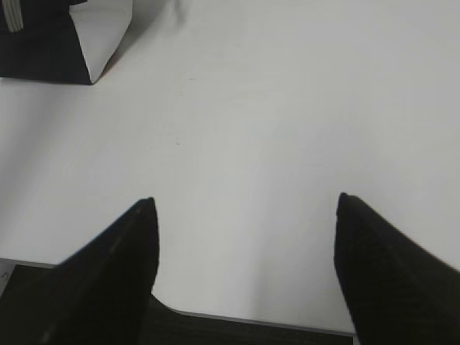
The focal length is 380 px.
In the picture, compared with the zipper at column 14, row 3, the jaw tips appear lower.
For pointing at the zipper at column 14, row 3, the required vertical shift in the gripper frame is up.
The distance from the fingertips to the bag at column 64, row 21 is 39.5 centimeters.
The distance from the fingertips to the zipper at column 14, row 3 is 36.6 centimeters.
